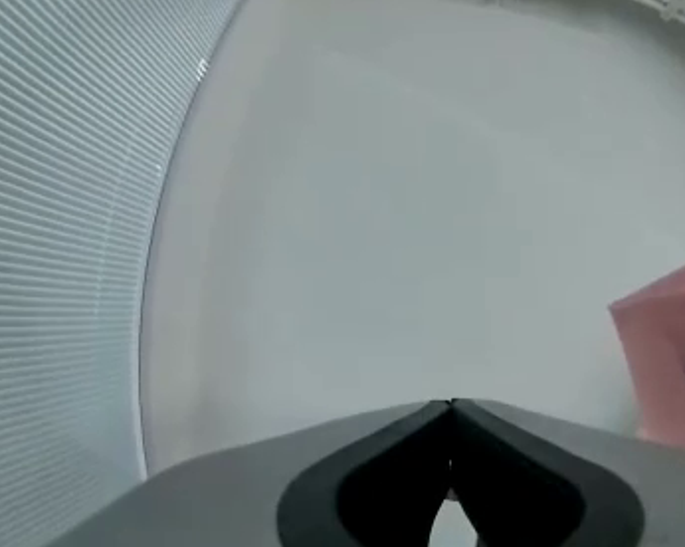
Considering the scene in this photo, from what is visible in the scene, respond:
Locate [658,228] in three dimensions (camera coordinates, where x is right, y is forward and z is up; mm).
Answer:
(1300, 782, 173)

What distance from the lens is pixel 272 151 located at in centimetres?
122.8

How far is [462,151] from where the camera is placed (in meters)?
1.029

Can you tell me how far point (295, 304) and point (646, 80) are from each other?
198.4cm

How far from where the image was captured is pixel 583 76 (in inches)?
35.18

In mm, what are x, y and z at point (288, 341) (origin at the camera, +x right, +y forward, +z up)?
(-206, 1159, -251)

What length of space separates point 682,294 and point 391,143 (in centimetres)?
113.4

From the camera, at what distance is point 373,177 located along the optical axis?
111.3cm

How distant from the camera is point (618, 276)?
2.712 ft

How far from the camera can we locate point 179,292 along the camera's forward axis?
3.780 ft

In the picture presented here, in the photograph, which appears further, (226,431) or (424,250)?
(226,431)

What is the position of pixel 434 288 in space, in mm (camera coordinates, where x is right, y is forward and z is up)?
(319, 1025, -56)

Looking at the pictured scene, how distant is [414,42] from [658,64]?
1.358 m

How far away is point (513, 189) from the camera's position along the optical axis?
0.967m

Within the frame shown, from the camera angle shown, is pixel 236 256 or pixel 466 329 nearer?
pixel 466 329

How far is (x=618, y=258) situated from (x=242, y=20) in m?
1.823

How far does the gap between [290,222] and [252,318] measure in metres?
0.387

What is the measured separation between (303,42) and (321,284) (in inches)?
44.06

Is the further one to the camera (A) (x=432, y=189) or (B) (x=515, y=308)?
(A) (x=432, y=189)

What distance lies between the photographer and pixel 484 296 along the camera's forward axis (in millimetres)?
972

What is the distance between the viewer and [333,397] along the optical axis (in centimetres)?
109.3
